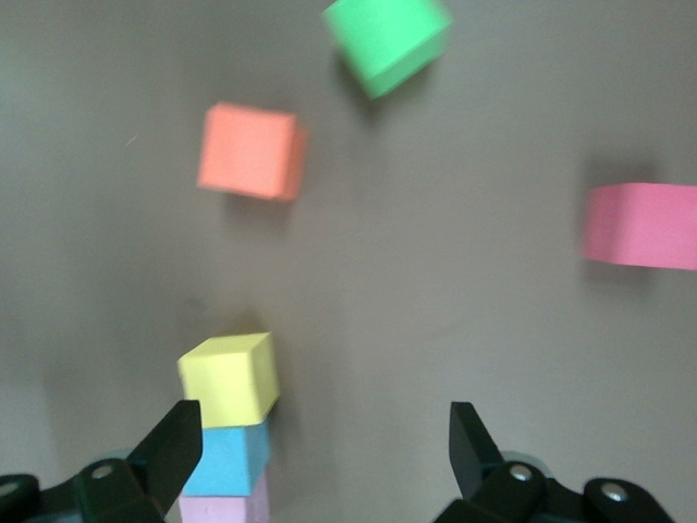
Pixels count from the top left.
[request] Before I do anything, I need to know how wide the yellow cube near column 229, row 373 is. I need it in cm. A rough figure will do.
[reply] 8
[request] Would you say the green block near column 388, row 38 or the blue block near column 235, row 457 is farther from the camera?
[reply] blue block
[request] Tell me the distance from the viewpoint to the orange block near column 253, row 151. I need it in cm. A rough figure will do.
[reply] 32
